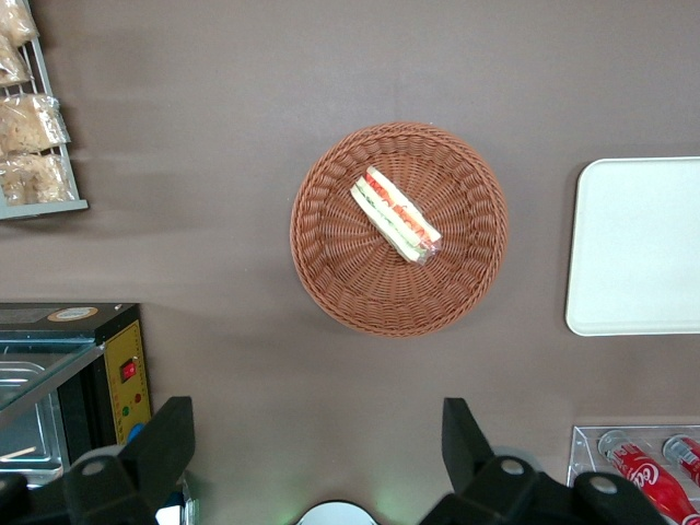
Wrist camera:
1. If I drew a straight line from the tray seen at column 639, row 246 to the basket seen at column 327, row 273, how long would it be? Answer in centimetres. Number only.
46.6
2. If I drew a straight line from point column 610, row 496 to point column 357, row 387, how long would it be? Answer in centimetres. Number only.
61.5
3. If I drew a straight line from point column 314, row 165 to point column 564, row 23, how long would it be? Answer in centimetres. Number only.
38.6
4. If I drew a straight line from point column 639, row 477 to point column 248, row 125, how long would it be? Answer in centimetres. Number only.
76.2
